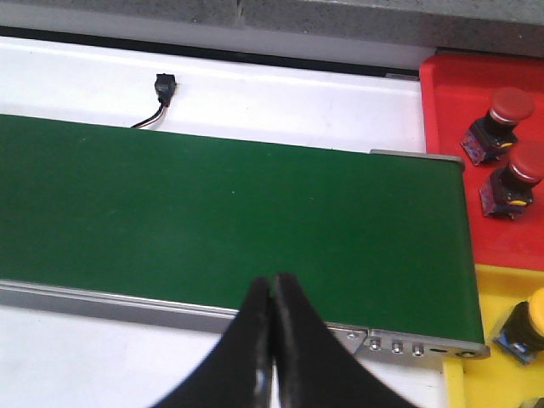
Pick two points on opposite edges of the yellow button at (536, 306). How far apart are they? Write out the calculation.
Physical span ≈ 2.5 cm
Edge pixels: (536, 291), (536, 330)
Apparent span = 330 - 291 = 39 px
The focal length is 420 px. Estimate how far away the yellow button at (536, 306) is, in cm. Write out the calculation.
Distance from the camera = focal length · physical span / apparent span = 420 · 2.5 / 39 = 26.9 cm
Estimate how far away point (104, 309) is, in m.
0.327
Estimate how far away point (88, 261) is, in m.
0.305
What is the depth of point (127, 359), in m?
0.336
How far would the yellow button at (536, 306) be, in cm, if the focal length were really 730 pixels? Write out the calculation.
Distance from the camera = focal length · physical span / apparent span = 730 · 2.5 / 39 = 46.8 cm
